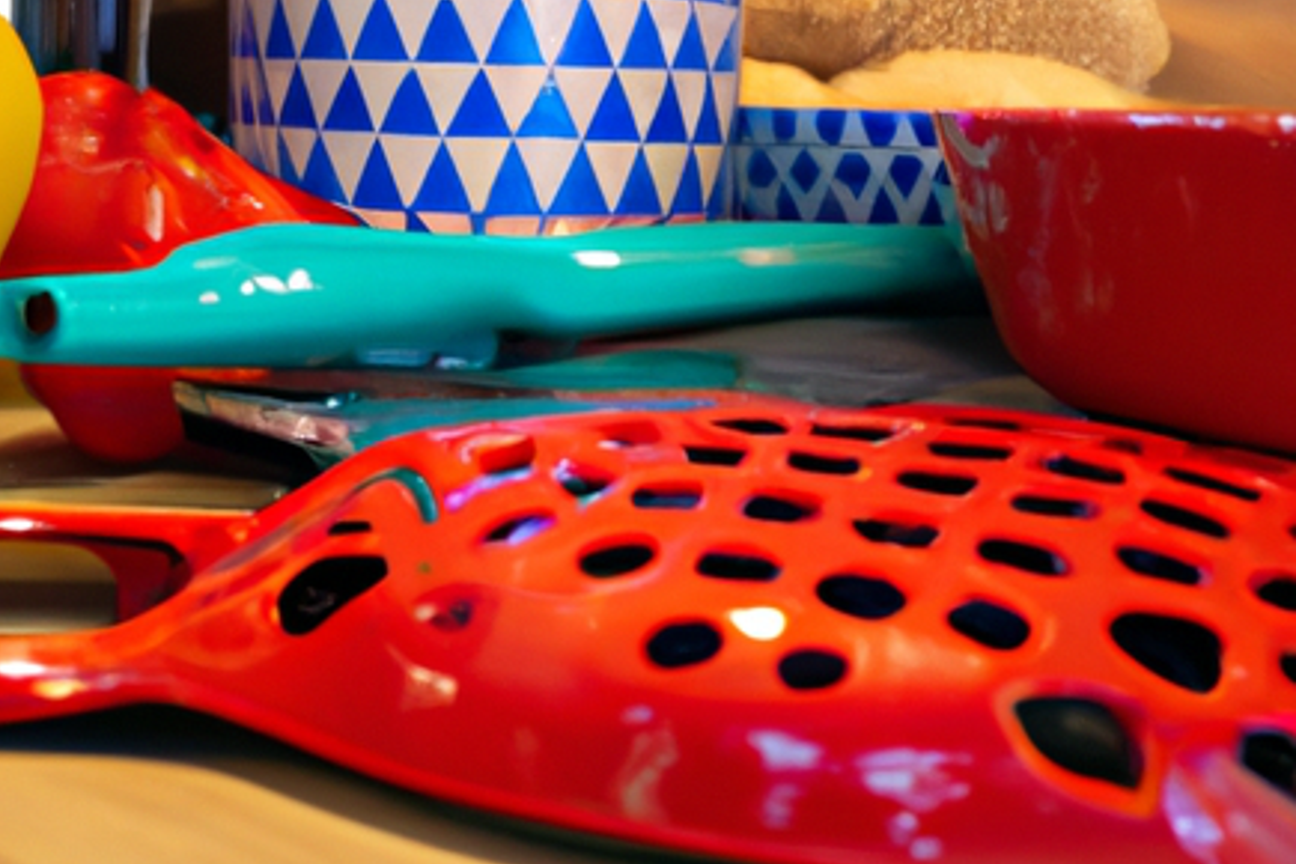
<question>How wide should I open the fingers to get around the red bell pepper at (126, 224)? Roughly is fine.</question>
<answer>approximately 8cm</answer>
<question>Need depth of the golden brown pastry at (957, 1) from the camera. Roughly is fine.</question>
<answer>approximately 77cm</answer>
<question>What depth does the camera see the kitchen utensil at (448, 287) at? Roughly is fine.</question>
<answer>approximately 55cm</answer>
